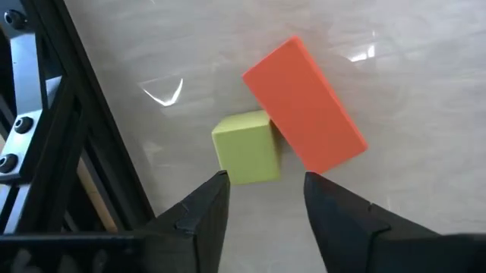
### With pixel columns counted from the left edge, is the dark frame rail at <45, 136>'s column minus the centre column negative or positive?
Negative.

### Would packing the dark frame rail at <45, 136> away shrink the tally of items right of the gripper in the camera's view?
No.

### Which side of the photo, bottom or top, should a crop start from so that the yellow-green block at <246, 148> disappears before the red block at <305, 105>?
Bottom.

